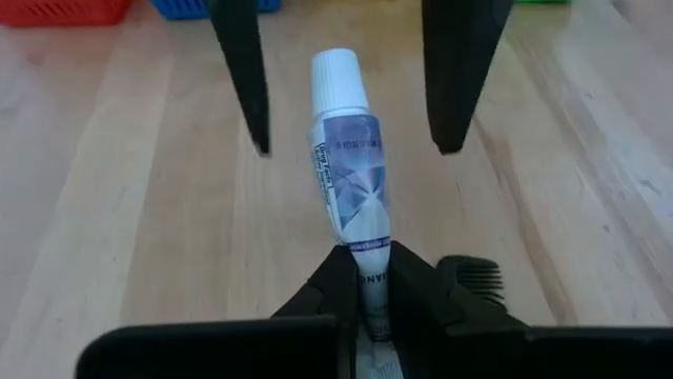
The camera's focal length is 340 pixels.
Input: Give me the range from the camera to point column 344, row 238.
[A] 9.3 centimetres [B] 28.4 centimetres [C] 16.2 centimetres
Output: [A] 9.3 centimetres
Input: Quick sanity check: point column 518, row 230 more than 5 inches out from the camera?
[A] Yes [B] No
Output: [A] Yes
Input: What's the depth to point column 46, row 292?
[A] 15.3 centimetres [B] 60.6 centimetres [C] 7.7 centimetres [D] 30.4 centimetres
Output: [A] 15.3 centimetres
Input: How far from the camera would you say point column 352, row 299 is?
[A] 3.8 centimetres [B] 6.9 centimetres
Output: [B] 6.9 centimetres
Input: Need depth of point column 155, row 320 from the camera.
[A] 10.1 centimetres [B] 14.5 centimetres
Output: [B] 14.5 centimetres
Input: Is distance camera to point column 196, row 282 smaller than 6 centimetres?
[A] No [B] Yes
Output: [A] No
